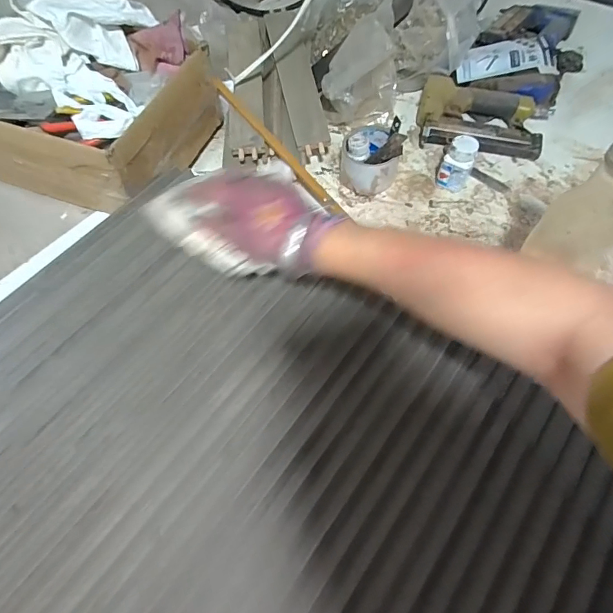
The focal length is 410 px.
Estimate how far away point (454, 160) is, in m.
0.568
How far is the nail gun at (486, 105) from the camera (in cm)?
67.1
